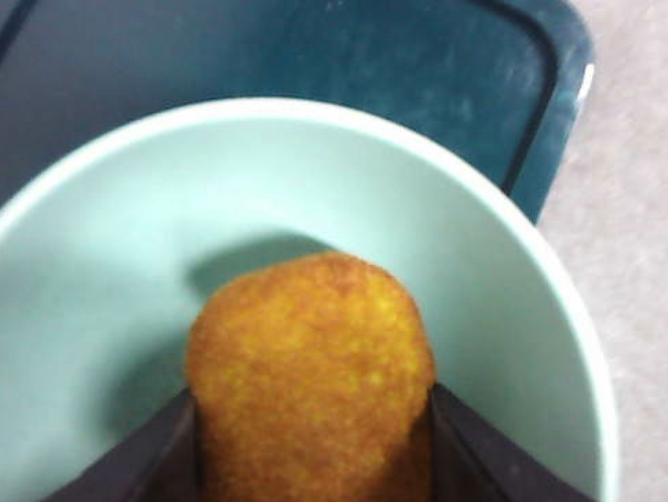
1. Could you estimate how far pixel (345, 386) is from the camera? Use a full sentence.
The estimated depth of pixel (345, 386) from the camera is 4.4 inches.
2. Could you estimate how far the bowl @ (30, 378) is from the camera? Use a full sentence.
The estimated depth of the bowl @ (30, 378) from the camera is 5.1 inches.
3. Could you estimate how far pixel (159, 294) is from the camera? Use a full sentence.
The estimated depth of pixel (159, 294) from the camera is 6.2 inches.
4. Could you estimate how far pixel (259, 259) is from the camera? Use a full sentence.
The estimated depth of pixel (259, 259) from the camera is 6.3 inches.
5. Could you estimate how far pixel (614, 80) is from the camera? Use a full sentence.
The estimated depth of pixel (614, 80) from the camera is 7.7 inches.
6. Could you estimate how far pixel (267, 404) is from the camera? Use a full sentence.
The estimated depth of pixel (267, 404) from the camera is 4.4 inches.
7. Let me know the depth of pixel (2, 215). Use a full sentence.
The estimated depth of pixel (2, 215) from the camera is 4.2 inches.
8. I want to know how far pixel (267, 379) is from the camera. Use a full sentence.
The z-distance from the camera to pixel (267, 379) is 4.4 inches.
